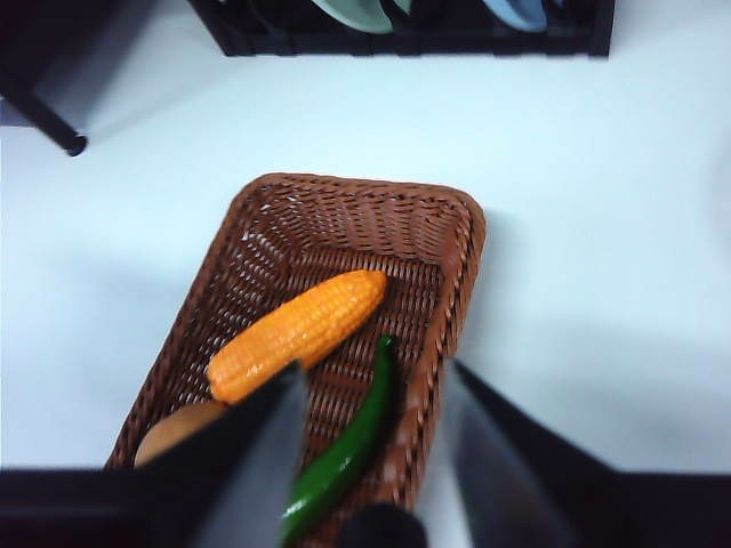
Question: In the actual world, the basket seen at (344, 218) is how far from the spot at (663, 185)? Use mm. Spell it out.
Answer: two hundred twenty-nine millimetres

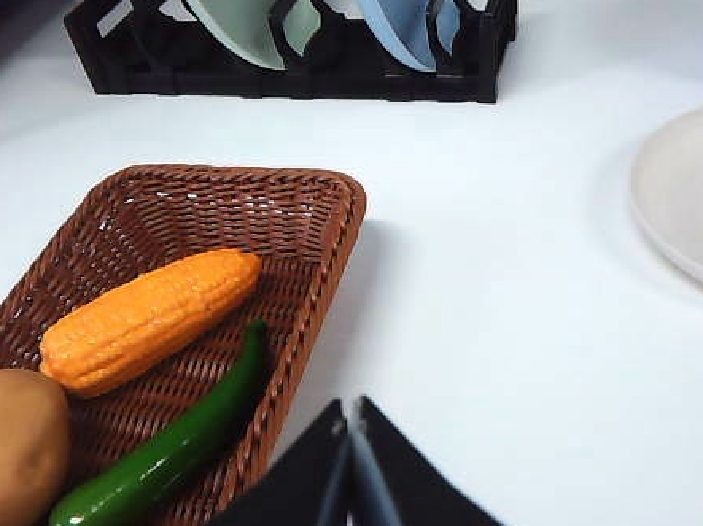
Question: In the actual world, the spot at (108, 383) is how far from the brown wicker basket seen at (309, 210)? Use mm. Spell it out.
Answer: one hundred sixty-one millimetres

